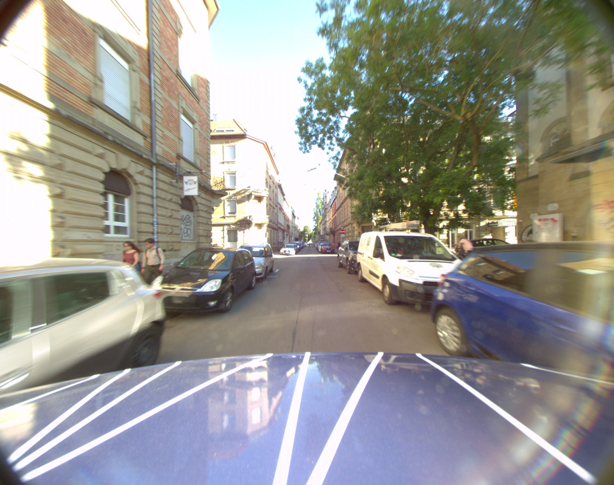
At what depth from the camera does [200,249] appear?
11160 millimetres

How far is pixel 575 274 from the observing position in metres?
1.64

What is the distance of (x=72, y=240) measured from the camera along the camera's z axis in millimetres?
5327

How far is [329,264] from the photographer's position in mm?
15809

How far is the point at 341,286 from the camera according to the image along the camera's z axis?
8061 mm

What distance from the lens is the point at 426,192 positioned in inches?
394

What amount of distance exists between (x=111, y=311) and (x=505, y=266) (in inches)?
162

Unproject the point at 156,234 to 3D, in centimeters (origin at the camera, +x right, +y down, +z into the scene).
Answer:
(-567, -39, 809)

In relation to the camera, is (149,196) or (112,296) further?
(149,196)

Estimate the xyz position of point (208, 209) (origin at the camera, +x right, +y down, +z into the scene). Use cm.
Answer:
(-568, -201, 1231)

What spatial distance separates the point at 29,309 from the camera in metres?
1.65

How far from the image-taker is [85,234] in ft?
18.6

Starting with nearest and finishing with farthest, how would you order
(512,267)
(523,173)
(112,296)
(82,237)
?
1. (512,267)
2. (112,296)
3. (82,237)
4. (523,173)

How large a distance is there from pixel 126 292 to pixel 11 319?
3.46 ft

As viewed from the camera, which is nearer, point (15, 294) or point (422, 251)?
point (15, 294)

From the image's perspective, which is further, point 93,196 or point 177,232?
point 177,232

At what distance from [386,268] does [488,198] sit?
7.01 m

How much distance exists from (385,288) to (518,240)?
14893mm

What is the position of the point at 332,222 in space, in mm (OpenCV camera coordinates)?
(6573, -6098, 58223)

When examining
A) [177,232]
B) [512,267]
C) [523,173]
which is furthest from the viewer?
[523,173]

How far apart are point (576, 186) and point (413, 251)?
27.4ft

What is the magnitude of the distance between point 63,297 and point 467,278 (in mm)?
4172

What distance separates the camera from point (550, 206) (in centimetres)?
967
